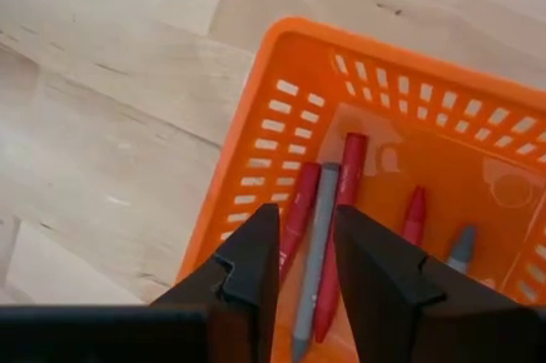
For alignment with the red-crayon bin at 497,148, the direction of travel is right.
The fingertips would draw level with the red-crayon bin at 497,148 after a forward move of 1.6 in.
